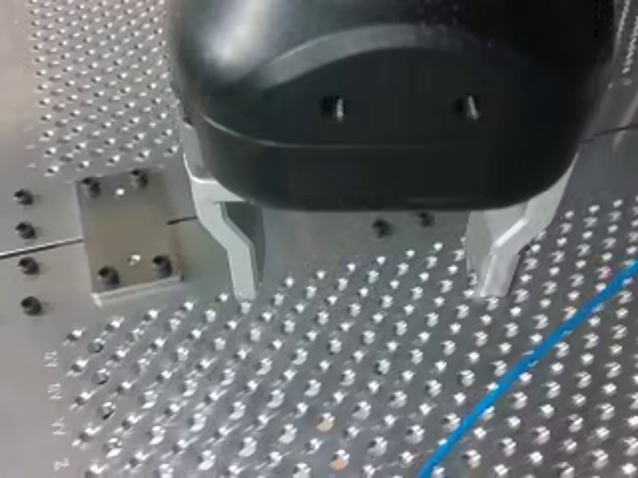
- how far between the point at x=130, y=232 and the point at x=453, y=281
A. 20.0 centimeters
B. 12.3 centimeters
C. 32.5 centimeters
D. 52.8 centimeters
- A
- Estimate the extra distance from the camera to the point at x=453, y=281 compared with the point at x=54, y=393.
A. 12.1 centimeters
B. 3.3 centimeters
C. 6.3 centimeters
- C
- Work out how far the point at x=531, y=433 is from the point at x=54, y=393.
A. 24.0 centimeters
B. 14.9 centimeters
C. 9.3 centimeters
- A
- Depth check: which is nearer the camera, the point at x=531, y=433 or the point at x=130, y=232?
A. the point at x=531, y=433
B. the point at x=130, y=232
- A
